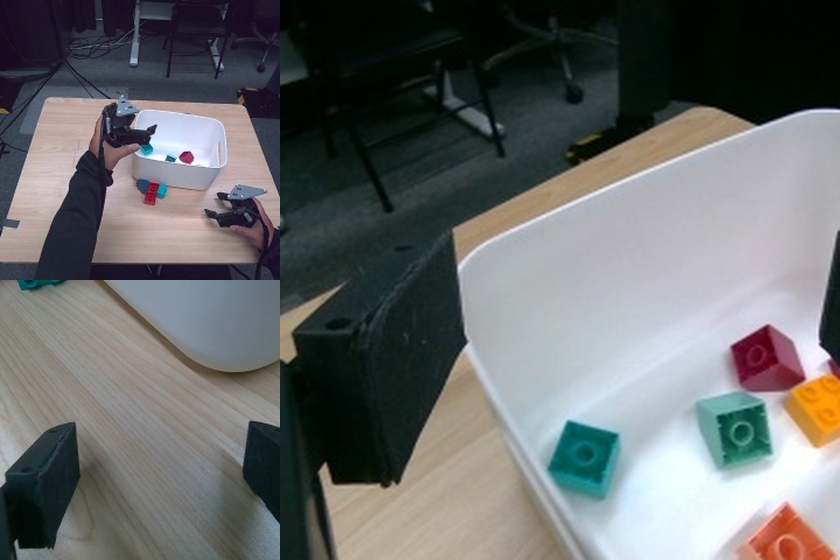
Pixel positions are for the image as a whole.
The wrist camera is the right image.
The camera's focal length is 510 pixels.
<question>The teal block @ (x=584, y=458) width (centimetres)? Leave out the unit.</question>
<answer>3.3</answer>
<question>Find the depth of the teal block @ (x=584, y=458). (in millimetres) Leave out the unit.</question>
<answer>278</answer>
